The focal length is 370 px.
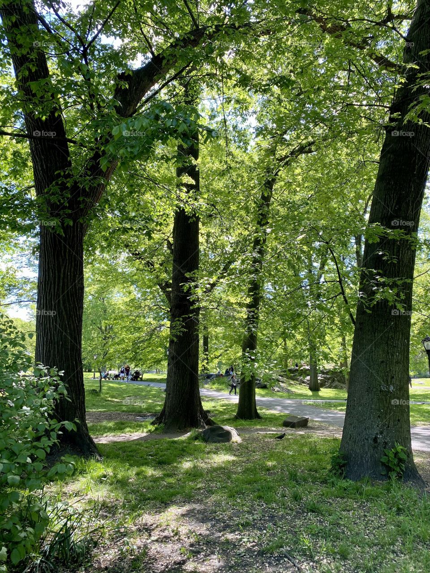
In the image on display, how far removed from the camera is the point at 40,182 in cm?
625

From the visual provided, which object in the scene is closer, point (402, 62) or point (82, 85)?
point (82, 85)

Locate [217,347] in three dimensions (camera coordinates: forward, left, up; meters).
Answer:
(13.39, -0.09, -2.21)

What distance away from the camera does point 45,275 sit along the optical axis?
623 cm

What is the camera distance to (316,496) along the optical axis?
4879mm

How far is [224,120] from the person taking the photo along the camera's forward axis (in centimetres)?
748

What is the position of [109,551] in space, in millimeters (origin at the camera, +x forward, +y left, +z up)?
(3539, 1013, -2534)

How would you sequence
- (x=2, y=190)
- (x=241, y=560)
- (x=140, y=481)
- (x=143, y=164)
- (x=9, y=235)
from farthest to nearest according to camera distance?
(x=9, y=235) > (x=143, y=164) > (x=2, y=190) > (x=140, y=481) > (x=241, y=560)

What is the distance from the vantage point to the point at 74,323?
6.29 metres

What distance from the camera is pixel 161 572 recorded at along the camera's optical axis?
10.7 feet

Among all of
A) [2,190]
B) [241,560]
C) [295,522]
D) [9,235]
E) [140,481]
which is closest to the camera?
[241,560]

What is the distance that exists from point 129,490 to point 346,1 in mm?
7742

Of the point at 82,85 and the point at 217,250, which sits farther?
the point at 217,250

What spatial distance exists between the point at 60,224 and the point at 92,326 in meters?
21.4

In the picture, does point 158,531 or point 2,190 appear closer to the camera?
point 158,531

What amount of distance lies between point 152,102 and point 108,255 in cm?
779

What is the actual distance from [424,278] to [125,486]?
50.1ft

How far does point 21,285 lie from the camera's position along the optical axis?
714 inches

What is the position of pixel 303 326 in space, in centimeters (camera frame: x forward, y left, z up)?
(728, -174, -79)

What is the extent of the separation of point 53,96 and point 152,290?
7.88 metres

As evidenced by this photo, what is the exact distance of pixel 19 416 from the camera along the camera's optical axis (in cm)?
316

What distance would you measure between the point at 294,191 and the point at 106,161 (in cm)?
717

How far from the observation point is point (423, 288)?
9.63 metres
